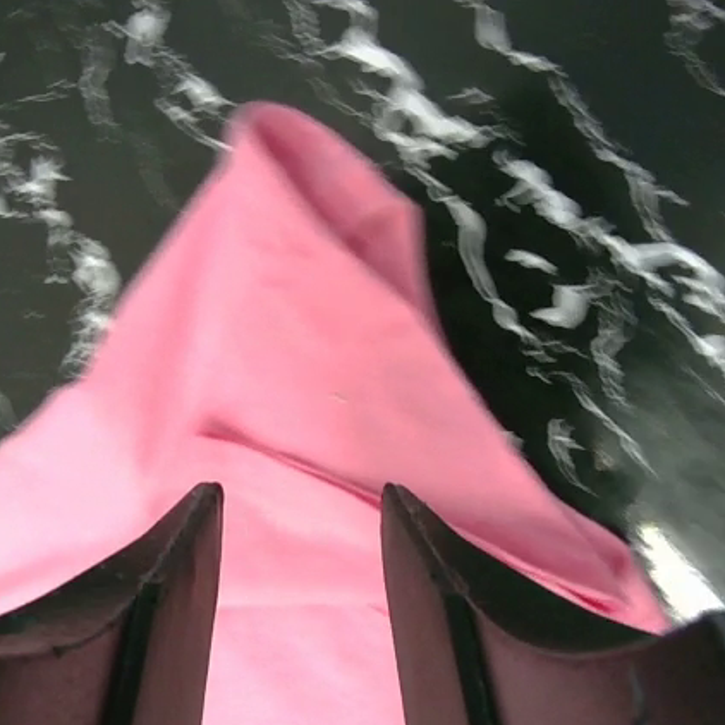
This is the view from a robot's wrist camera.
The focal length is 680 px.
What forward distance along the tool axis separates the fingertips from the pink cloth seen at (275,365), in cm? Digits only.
10.9

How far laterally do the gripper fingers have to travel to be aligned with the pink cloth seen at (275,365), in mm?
11 to the left

